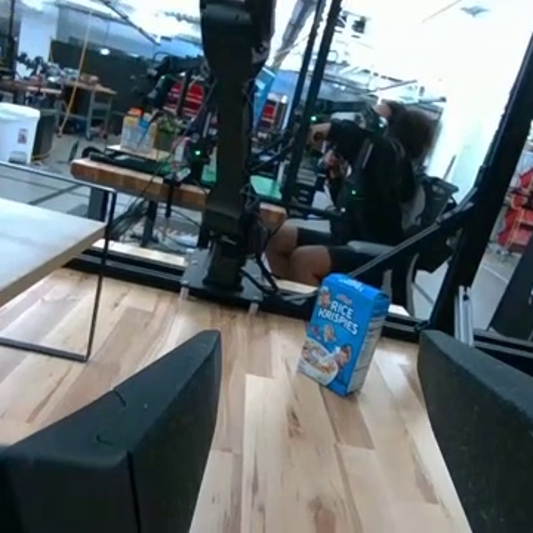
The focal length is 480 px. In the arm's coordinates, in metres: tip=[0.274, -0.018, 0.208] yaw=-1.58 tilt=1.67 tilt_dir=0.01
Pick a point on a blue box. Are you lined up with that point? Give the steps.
Blue box: pixel (342, 335)
Where the gripper would land if lowered straight down: below the image
Error right in the image ≈ 0.093 m
Error up in the image ≈ 0.412 m
Image right, in the arm's axes = (cos(yaw), sin(yaw)) = (cos(-1.58), sin(-1.58)) = (-0.009, -1.000)
Image up, in the arm's axes = (-sin(yaw), cos(yaw)) = (1.000, -0.009)
Move = error right · image right + error up · image up = 0.093 · (-0.009, -1.000) + 0.412 · (1.000, -0.009) = (0.411, -0.097) m
Goal = tip + move = (0.274, -0.018) + (0.411, -0.097) = (0.685, -0.115) m
Length of the move = √(0.411² + (-0.097)²) = 0.422 m
Lined up (within 0.02 m)? 0.422 ≥ 0.02, so no
